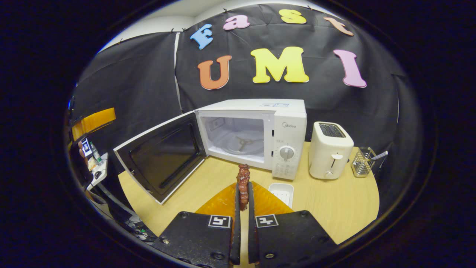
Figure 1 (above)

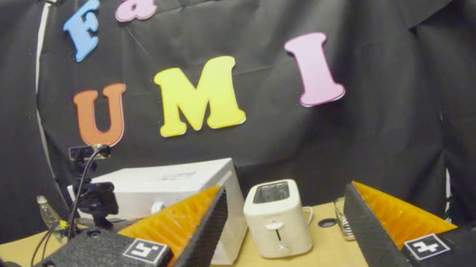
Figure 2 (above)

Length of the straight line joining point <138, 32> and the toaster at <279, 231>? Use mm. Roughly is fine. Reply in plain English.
The distance is about 1039mm.
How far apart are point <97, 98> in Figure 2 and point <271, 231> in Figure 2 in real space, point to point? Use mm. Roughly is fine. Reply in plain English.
About 955mm, straight-line.
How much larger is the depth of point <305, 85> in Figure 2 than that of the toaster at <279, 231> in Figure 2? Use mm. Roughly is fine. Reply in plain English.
Around 361mm deeper.
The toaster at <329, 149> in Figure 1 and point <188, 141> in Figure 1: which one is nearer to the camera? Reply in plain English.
the toaster at <329, 149> in Figure 1
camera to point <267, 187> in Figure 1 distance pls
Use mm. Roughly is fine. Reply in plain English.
I'd estimate 350mm.
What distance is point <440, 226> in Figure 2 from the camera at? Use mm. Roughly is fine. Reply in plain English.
Somewhere near 79mm.
